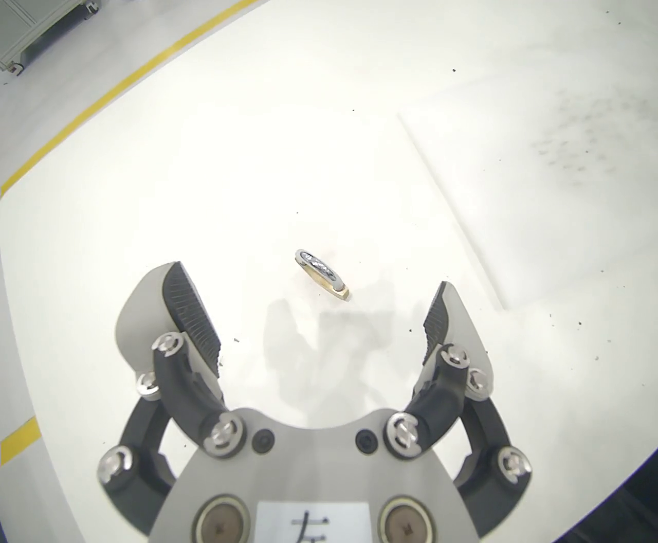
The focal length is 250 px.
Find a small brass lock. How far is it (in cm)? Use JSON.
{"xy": [322, 275], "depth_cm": 17.9}
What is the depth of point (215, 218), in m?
0.24
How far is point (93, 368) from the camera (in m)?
0.23
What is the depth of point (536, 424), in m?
0.17
